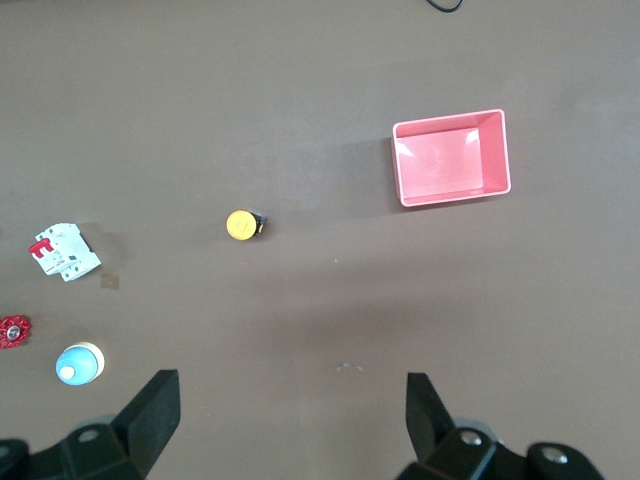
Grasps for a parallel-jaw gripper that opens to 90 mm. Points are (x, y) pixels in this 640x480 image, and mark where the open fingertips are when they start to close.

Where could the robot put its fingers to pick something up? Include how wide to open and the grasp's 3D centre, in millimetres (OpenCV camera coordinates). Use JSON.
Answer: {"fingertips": [[240, 203], [251, 244]], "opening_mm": 57, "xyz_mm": [-104, -24, 528]}

